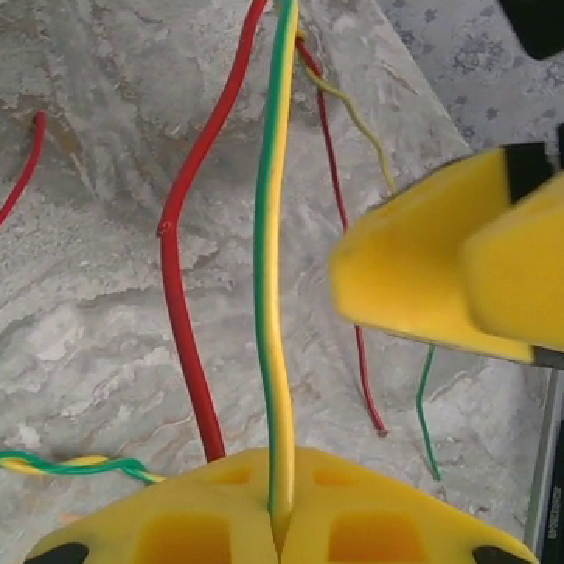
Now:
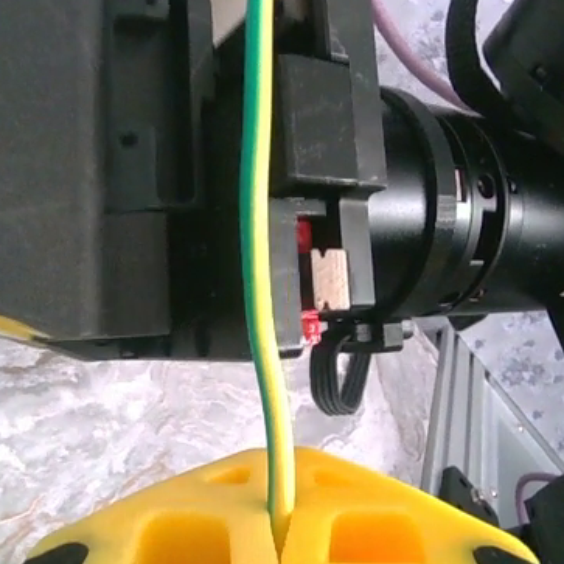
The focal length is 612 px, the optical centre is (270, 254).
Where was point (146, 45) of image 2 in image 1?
moved
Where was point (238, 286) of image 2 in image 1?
moved
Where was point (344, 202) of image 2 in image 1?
moved
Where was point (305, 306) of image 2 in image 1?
moved
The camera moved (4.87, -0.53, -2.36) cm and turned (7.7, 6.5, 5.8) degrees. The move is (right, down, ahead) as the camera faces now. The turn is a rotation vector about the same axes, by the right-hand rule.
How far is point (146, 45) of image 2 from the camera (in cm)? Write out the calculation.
In image 1: it moved, so can't triangulate
Estimated depth ~ 10.4 cm
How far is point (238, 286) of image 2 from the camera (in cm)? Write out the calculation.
In image 1: it moved, so can't triangulate
Estimated depth ~ 9.2 cm
